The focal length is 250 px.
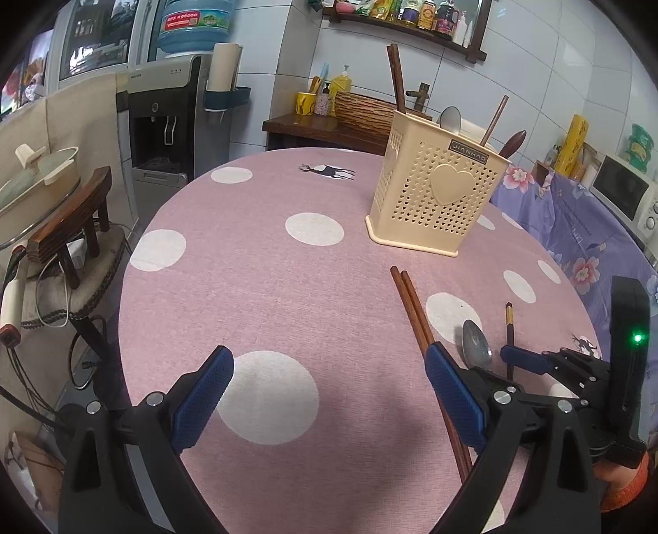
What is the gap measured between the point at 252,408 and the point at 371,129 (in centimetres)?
87.4

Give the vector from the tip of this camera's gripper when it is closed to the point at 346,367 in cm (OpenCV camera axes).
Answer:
(1.2, 3.4, 5.0)

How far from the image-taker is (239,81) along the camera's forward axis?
701mm

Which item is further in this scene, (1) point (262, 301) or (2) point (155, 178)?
(2) point (155, 178)

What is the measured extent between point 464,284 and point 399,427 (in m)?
0.203

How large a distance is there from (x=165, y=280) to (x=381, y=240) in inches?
9.68

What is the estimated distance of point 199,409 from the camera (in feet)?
0.238

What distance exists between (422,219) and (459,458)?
0.255 m

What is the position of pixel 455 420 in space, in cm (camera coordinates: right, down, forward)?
(4.7, 5.5, 7.5)

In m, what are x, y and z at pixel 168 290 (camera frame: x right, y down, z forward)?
(-0.145, 0.013, 0.194)

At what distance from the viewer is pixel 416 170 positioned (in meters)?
0.236

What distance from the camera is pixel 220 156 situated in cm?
85.9

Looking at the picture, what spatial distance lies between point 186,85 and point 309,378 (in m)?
0.812

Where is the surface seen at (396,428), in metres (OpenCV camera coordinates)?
(0.047, 0.108, 0.150)

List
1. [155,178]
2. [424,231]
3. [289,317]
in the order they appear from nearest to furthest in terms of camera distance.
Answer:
[289,317] → [424,231] → [155,178]

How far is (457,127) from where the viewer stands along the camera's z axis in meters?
0.228

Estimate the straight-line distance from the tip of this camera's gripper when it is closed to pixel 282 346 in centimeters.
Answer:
6.6

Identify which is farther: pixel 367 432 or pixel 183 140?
pixel 183 140

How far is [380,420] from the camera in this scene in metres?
0.153

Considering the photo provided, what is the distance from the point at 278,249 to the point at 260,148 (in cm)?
81.7

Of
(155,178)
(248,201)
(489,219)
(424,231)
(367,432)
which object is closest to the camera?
(367,432)

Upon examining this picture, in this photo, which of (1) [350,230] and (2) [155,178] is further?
(2) [155,178]

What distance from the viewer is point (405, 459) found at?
5.22 inches

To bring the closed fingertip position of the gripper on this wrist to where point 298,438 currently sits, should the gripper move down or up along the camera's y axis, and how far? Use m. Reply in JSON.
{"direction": "down", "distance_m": 0.069}

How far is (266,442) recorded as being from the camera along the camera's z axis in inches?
5.09

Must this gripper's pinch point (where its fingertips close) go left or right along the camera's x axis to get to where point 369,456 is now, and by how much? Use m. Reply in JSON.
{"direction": "right", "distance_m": 0.026}

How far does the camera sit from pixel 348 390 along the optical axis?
16.7 cm
